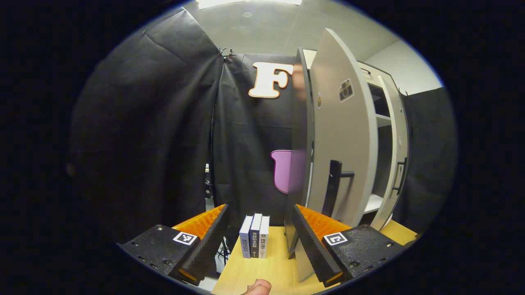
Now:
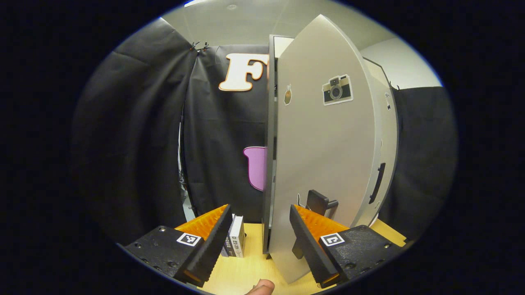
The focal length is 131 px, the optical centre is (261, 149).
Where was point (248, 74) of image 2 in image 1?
[275, 83]
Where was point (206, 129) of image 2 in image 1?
[235, 133]
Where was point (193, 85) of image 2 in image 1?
[222, 90]
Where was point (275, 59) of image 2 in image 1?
[307, 70]
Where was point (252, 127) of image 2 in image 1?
[279, 132]
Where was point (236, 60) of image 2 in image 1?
[263, 68]
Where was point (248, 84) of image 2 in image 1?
[276, 92]
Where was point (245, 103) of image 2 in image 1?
[272, 110]
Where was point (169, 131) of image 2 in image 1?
[200, 132]
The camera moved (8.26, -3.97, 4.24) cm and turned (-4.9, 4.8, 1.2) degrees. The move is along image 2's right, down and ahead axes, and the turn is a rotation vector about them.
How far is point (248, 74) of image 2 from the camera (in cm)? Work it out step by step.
Match in image 1: (275, 83)
Lens distortion: too large to triangulate
Estimated depth ≈ 58.6 cm
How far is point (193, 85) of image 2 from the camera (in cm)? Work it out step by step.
Match in image 1: (222, 90)
Lens distortion: too large to triangulate
Estimated depth ≈ 55.5 cm
